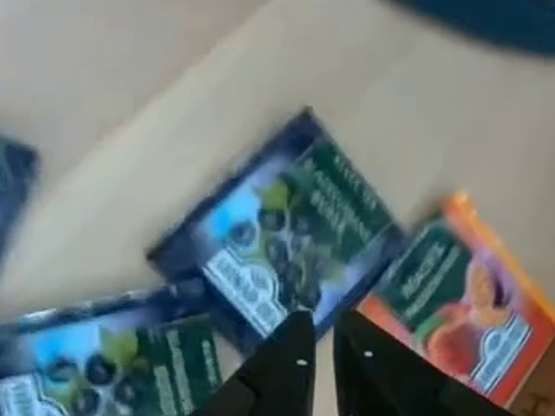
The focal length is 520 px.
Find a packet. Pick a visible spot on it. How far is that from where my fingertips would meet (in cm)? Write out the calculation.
Where the fingertips would meet: at (314, 324), depth ≈ 11.0 cm
Packet: at (291, 238), depth ≈ 18.4 cm
Forward = object depth − fingertip depth = 18.4 − 11.0 = 7.4 cm
Right of the fingertips ≈ -0.1 cm
Down from the fingertips ≈ -1.7 cm
Total distance = √(forward² + right² + down²) = √(7.4² + (-0.1)² + (-1.7)²) = 7.6 cm
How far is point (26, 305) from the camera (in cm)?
16.1
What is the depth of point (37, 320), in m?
0.16
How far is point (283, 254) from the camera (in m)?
0.18
